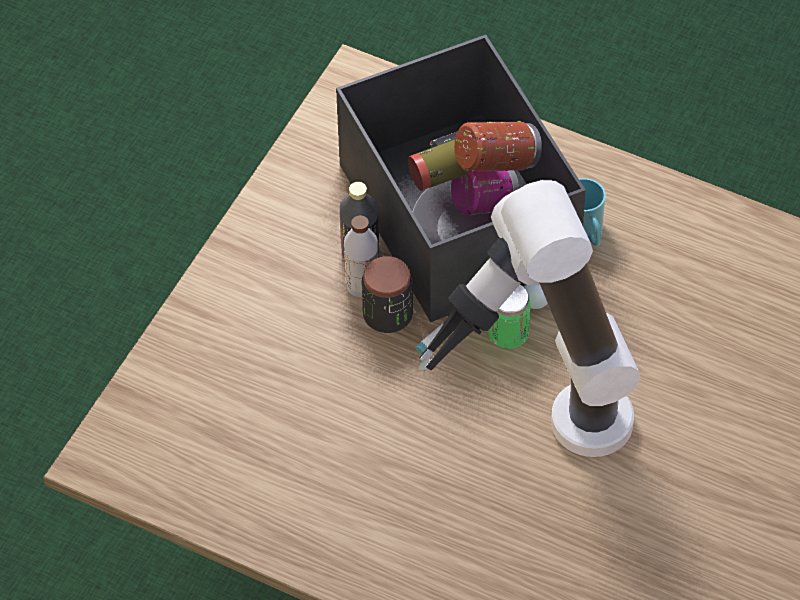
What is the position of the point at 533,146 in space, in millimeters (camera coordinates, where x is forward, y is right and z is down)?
(4723, 237, -272)

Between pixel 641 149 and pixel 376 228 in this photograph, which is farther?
pixel 641 149

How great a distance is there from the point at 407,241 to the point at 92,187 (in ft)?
4.905

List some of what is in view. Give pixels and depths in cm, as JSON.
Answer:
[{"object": "bottle", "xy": [358, 253], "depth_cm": 469.2}]

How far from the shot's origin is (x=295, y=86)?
243.64 inches

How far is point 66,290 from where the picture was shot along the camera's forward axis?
5.850 meters

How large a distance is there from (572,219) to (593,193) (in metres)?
0.763

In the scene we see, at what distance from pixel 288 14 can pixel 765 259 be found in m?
1.852

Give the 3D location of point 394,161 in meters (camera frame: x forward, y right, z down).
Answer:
(4.976, -0.010, -0.259)

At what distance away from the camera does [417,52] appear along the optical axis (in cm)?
624.6

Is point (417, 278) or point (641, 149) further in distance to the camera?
point (641, 149)

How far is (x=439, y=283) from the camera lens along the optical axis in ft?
15.352

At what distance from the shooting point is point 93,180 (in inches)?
237.44

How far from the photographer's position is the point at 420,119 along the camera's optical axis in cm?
496.9

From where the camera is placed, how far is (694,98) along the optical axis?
242.28 inches

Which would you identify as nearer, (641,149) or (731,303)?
(731,303)

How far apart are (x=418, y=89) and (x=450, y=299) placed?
2.405ft

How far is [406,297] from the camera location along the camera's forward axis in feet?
15.359
